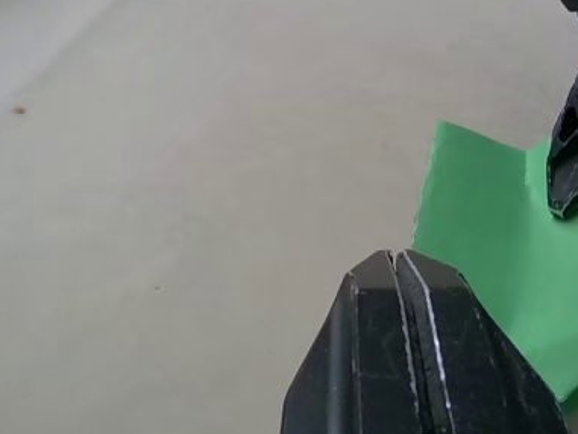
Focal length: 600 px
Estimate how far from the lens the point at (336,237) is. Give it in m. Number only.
0.173

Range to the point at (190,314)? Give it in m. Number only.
0.154

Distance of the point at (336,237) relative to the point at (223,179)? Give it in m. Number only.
0.039

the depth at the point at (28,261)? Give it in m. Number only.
0.160

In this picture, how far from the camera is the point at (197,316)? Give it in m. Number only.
0.154

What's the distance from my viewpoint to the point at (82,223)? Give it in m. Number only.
0.169

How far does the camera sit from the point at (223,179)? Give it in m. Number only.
0.184

